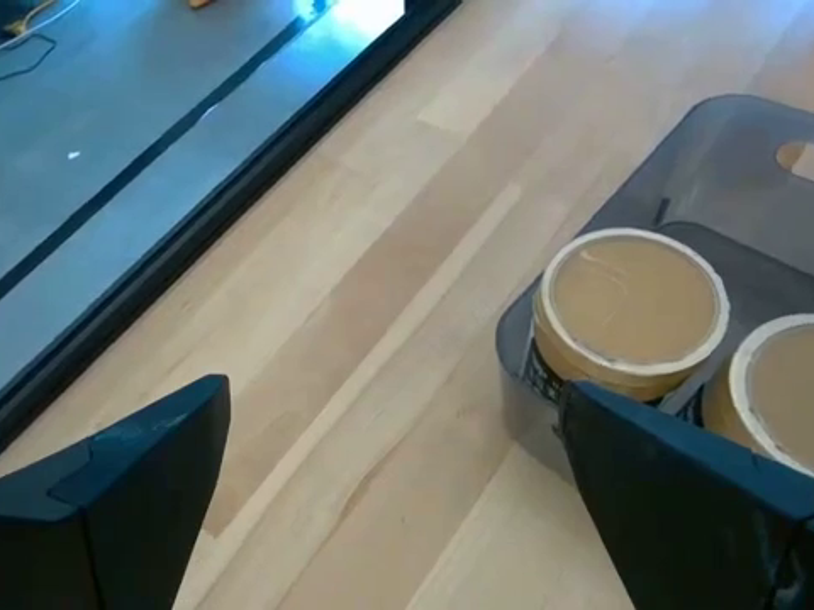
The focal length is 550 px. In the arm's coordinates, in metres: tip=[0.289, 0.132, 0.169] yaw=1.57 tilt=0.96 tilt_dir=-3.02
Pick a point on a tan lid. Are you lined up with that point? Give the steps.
Tan lid: pixel (796, 409)
Going straight down, the gripper lands at: (426, 565)
Error right in the image ≈ 0.114 m
Error up in the image ≈ 0.020 m
Image right, in the arm's axes = (cos(yaw), sin(yaw)) = (cos(1.57), sin(1.57)) = (0.001, 1.000)
Image up, in the arm's axes = (-sin(yaw), cos(yaw)) = (-1.000, 0.001)
Move = error right × image right + error up × image up = 0.114 × (0.001, 1.000) + 0.020 × (-1.000, 0.001) = (-0.020, 0.114) m
New position = tip + move = (0.289, 0.132) + (-0.020, 0.114) = (0.269, 0.246) m
Distance to move = √((-0.020)² + 0.114²) = 0.116 m
Lined up (within 0.02 m)? 0.116 ≥ 0.02, so no
